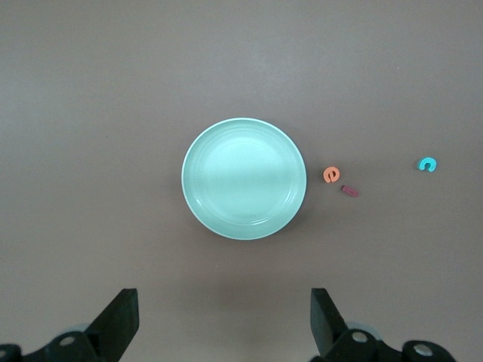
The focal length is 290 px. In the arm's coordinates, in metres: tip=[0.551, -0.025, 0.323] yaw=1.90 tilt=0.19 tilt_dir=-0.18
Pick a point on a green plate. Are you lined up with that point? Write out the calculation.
Green plate: pixel (244, 176)
Where the gripper would land: (256, 172)
Error right in the image: about -0.020 m
Error up in the image: about -0.008 m
Image right, in the arm's axes = (cos(yaw), sin(yaw)) = (cos(1.90), sin(1.90)) = (-0.323, 0.946)
Image up, in the arm's axes = (-sin(yaw), cos(yaw)) = (-0.946, -0.323)
Move = error right * image right + error up * image up = -0.020 * (-0.323, 0.946) + (-0.008) * (-0.946, -0.323) = (0.014, -0.016) m
New position = tip + move = (0.551, -0.025) + (0.014, -0.016) = (0.565, -0.041) m
Length of the move = sqrt(0.014^2 + (-0.016)^2) = 0.021 m
Lined up (within 0.02 m)? 0.021 >= 0.02, so no
